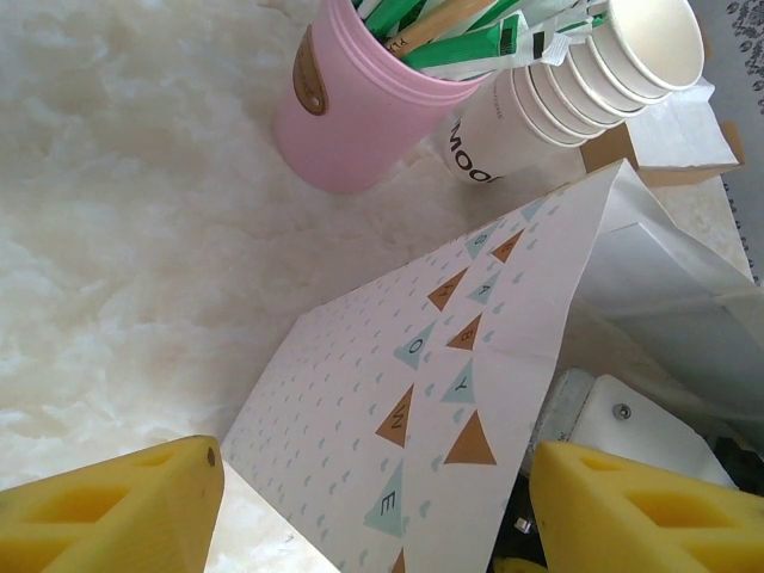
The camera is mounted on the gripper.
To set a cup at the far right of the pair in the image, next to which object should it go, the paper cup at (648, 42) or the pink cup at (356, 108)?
The paper cup
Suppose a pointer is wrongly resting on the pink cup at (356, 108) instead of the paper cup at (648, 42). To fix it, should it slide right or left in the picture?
Right
